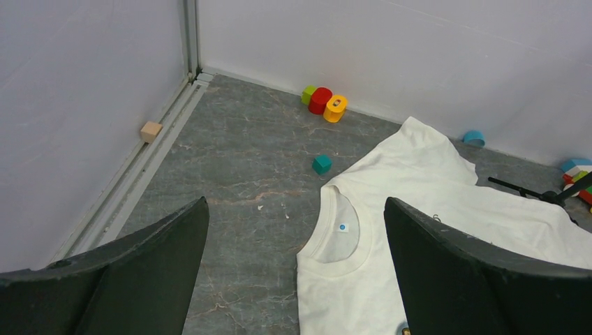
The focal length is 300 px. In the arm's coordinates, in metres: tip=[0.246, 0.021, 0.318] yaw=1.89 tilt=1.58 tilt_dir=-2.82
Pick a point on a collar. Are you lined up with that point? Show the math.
Collar: pixel (342, 234)
Where the gripper would land if lowered vertically: below the image
Offset right in the image ≈ 0.137 m
Offset up in the image ≈ 0.156 m
Image right, in the arm's axes = (cos(yaw), sin(yaw)) = (cos(1.89), sin(1.89)) = (-0.314, 0.949)
Image up, in the arm's axes = (-sin(yaw), cos(yaw)) = (-0.949, -0.314)
Move = offset right × image right + offset up × image up = 0.137 × (-0.314, 0.949) + 0.156 × (-0.949, -0.314) = (-0.191, 0.081) m
New position = tip + move = (0.246, 0.021) + (-0.191, 0.081) = (0.055, 0.102) m
Length of the move = √((-0.191)² + 0.081²) = 0.207 m
Lined up (within 0.02 m)? 0.207 ≥ 0.02, so no
